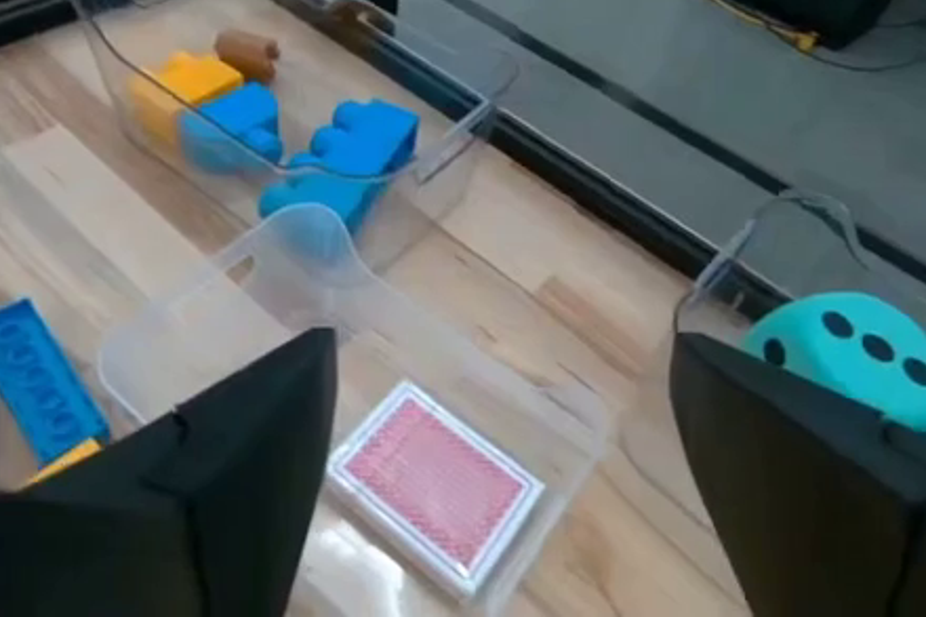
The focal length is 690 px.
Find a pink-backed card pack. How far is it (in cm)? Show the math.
Position in the image: (430, 472)
Edge pixels: (358, 430), (508, 547)
Apparent size = √((508 - 358)² + (547 - 430)²) = 190 px
Real size ≈ 9.6 cm
Depth = focal length × real size / apparent size = 690 × 9.6 / 190 = 34.9 cm
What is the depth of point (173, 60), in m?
0.508
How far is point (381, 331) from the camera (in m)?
0.414
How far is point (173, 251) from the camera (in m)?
0.429
